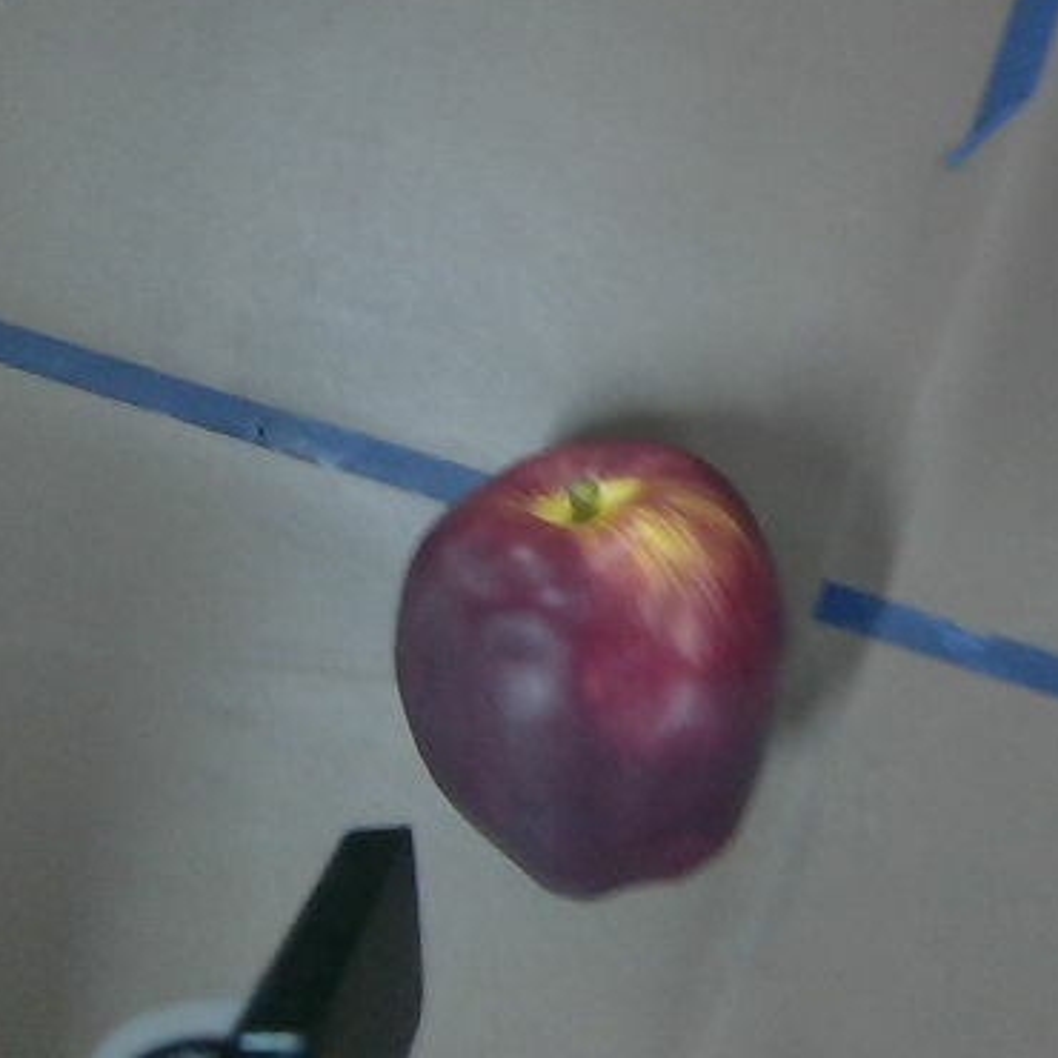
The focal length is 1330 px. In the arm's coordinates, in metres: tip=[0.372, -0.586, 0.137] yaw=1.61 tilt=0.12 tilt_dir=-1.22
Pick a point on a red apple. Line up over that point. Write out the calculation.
Red apple: at (590, 630)
Going straight down, the gripper lands at: (838, 543)
Error right in the picture ~ -0.044 m
Error up in the picture ~ 0.001 m
Picture right, in the arm's axes = (cos(yaw), sin(yaw)) = (cos(1.61), sin(1.61)) = (-0.039, 0.999)
Picture up, in the arm's axes = (-sin(yaw), cos(yaw)) = (-0.999, -0.039)
Move = error right * picture right + error up * picture up = -0.044 * (-0.039, 0.999) + 0.001 * (-0.999, -0.039) = (0.001, -0.044) m
New position = tip + move = (0.372, -0.586) + (0.001, -0.044) = (0.373, -0.630) m
Length of the move = sqrt(0.001**2 + (-0.044)**2) = 0.044 m
Lined up before moving (within 0.02 m)? 0.044 >= 0.02, so no
